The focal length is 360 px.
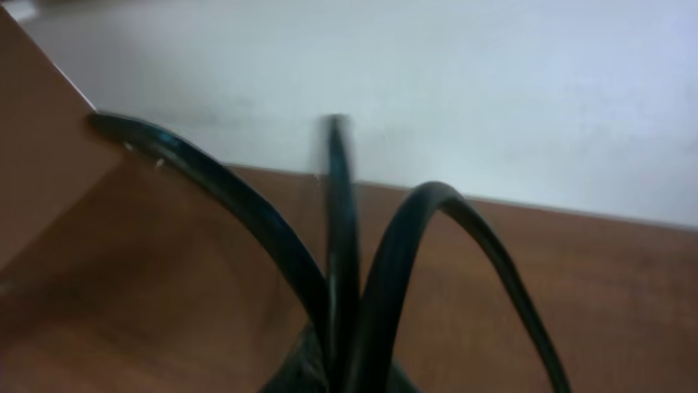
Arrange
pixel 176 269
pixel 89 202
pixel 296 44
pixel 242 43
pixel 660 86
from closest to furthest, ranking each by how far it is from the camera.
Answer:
pixel 660 86
pixel 296 44
pixel 242 43
pixel 176 269
pixel 89 202

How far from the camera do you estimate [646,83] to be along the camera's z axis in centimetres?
36.8

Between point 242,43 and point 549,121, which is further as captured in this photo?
point 242,43

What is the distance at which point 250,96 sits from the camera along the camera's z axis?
0.631m

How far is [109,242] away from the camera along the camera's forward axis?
0.741 metres

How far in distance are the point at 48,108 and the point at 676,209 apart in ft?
3.952

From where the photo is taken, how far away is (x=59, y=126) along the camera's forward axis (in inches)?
33.18

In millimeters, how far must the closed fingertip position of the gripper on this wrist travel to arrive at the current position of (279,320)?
463

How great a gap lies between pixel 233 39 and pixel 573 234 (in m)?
0.581

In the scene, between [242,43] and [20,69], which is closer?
[242,43]

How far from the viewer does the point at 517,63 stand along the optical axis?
1.327ft

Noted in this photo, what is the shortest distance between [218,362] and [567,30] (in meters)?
0.594

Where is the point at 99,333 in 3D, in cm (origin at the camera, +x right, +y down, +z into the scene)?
(-41.2, 23.1, 58.6)

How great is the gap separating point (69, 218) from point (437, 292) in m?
0.867

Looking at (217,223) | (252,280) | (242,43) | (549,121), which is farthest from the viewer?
(217,223)

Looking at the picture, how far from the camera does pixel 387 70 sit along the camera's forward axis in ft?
1.575

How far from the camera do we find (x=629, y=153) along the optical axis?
1.407ft

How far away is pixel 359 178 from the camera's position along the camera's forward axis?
67.9 centimetres

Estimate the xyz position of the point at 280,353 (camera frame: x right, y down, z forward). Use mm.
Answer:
(-90, 218, 487)

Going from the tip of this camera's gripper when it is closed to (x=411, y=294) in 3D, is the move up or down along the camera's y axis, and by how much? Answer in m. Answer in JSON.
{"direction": "down", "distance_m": 0.105}

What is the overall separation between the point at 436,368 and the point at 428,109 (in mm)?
339

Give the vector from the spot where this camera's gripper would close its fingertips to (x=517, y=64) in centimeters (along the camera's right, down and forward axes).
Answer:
(19.8, -18.5, 31.1)

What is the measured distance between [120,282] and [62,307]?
0.113m

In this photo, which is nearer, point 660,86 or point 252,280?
point 660,86

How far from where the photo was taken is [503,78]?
424mm

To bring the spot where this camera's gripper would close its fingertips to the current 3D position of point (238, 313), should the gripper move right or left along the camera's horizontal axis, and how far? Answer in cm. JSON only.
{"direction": "left", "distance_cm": 16.7}

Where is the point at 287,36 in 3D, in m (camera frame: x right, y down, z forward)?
(-0.084, -0.226, 0.504)
